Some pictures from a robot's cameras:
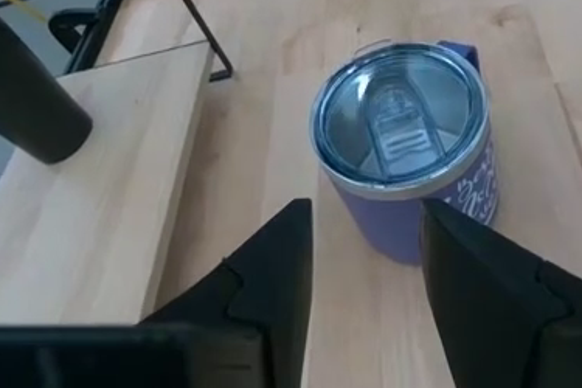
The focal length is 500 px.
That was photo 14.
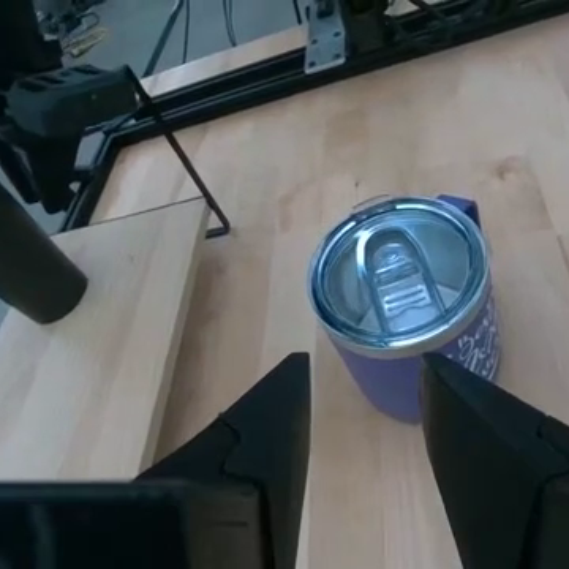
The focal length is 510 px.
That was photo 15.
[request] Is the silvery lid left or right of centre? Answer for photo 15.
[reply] right
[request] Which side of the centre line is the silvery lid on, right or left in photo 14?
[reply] right
